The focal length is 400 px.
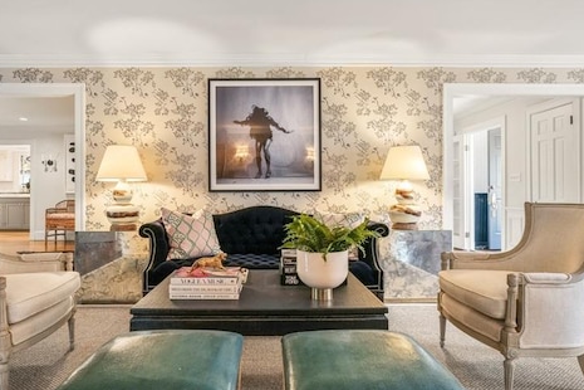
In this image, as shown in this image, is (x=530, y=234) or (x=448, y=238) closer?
(x=530, y=234)

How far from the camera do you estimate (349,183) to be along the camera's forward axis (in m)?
4.04

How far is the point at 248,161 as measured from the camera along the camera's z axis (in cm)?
398

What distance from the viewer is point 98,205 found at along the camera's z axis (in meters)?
3.91

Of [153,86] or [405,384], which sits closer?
[405,384]

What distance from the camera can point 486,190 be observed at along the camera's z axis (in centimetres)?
736

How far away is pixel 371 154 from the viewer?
13.3ft

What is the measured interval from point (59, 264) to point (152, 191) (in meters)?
1.67

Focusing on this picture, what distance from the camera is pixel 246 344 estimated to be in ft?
8.23

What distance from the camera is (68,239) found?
744 cm

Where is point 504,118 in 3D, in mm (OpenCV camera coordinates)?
(3056, -1095, 5898)

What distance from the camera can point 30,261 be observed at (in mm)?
2296

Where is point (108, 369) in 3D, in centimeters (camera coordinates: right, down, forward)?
(-54, 52, 114)

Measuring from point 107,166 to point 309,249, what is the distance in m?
2.40

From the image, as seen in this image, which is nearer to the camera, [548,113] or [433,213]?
[433,213]

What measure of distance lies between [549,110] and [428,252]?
261 centimetres

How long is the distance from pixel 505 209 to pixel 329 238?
16.1 feet

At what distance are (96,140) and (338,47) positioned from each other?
8.37 feet

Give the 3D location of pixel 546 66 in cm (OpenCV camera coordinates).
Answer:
(256, -130, 414)

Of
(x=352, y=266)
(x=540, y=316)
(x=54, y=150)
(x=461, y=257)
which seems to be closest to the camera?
(x=540, y=316)

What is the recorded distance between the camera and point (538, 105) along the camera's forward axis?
5.11 m

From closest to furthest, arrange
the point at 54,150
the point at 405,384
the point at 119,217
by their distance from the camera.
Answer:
the point at 405,384 < the point at 119,217 < the point at 54,150

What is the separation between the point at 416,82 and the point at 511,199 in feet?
9.06
